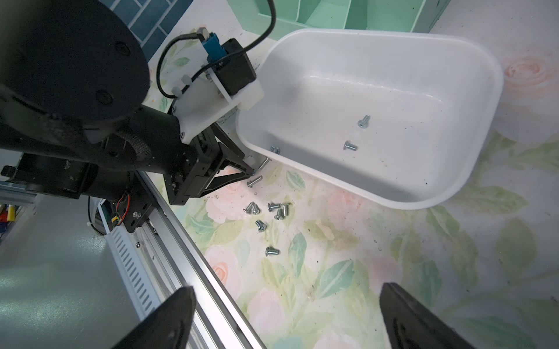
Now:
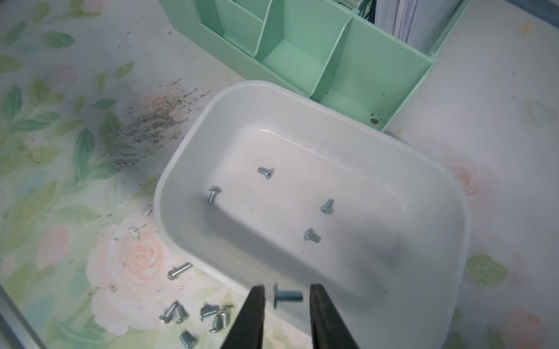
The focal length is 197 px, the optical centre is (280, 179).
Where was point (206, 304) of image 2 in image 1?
[272, 203]
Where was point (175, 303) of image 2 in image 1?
[252, 202]
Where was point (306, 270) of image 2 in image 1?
[349, 172]
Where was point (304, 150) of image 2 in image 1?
[343, 84]
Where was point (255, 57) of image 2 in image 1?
[297, 20]
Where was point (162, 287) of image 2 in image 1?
[244, 194]
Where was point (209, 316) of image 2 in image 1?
[274, 209]
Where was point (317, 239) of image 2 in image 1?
[355, 148]
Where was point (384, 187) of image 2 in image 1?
[424, 95]
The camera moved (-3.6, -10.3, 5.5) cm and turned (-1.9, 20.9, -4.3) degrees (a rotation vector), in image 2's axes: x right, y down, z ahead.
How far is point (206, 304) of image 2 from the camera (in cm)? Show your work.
In image 1: (272, 203)
Lens distortion: small, but non-square pixels can throw off triangulation
Depth: about 20.2 cm
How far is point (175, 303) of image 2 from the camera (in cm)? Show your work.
In image 1: (252, 202)
Lens distortion: small, but non-square pixels can throw off triangulation
Depth: about 20.2 cm
